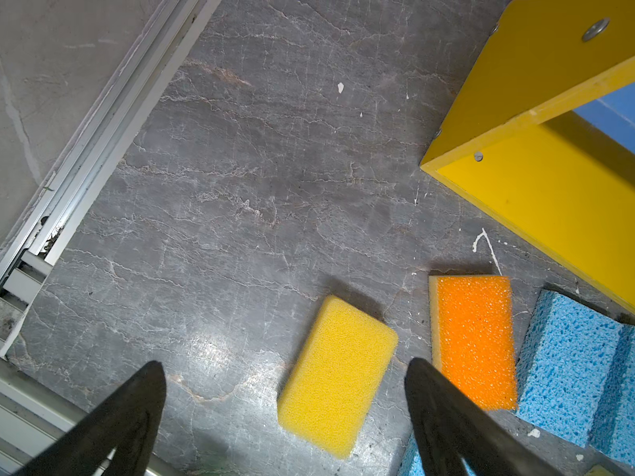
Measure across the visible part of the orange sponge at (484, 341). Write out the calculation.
Physical span: about 7.3 cm
Edges: (431, 344), (513, 340)
Span in pixels = sqrt((513 - 431)^2 + (344 - 340)^2) = 82 px
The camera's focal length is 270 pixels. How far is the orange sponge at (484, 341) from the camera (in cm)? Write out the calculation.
Distance = focal length * physical span / span in pixels = 270 * 7.3 / 82 = 24.0 cm
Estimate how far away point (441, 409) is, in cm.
7.5
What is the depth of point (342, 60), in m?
0.279
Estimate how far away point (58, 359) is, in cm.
24.5
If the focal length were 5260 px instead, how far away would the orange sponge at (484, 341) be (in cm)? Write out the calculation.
Distance = focal length * physical span / span in pixels = 5260 * 7.3 / 82 = 468.3 cm
